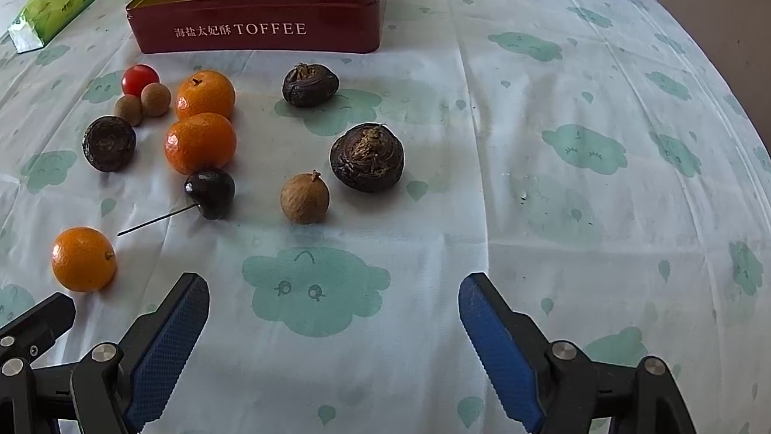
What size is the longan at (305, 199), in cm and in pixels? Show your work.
Real size ~ 2.5 cm
Edges: (300, 173), (310, 224)
Size in pixels = sqrt((310 - 300)**2 + (224 - 173)**2) = 52 px
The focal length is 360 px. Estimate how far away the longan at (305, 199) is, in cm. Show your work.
Distance from the camera = focal length * real size / size in pixels = 360 * 2.5 / 52 = 17.3 cm
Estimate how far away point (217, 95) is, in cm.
21.4
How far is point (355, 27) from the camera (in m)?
0.254
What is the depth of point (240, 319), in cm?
15.7
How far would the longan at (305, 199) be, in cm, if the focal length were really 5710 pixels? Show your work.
Distance from the camera = focal length * real size / size in pixels = 5710 * 2.5 / 52 = 274.5 cm
